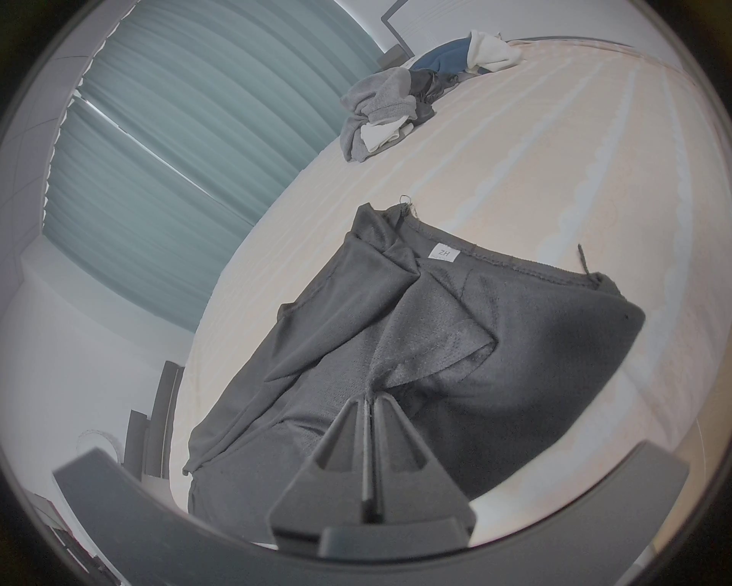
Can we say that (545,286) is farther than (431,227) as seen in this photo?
No

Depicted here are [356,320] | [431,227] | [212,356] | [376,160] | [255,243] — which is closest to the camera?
[356,320]

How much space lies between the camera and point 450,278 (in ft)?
0.36

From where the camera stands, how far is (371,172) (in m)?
0.30

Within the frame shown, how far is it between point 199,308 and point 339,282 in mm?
2422

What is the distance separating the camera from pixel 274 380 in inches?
6.94

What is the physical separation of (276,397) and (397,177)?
0.30 meters

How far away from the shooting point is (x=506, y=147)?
0.15 meters

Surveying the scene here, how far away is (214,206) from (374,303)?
174.6 cm

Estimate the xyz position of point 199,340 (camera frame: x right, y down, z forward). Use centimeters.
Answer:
(-75.0, 21.5, 71.5)

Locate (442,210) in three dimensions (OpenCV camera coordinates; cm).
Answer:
(7.0, -7.5, 16.4)

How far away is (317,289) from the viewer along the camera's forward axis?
0.21 m

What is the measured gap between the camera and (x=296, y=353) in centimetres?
15.5

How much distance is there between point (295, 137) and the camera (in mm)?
1097

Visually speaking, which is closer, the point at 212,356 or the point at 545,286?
the point at 545,286

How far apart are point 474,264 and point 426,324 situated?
5.8 centimetres

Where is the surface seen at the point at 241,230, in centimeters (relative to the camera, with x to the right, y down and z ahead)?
(-102.9, -51.9, 142.6)

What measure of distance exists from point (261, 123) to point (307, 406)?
5.201ft

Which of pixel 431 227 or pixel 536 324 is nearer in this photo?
pixel 536 324

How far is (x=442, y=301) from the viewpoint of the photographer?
3.89 inches

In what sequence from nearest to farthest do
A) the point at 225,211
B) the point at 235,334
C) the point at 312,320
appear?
the point at 312,320, the point at 235,334, the point at 225,211

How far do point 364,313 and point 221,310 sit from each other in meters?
0.70

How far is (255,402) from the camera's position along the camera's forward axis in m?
0.18
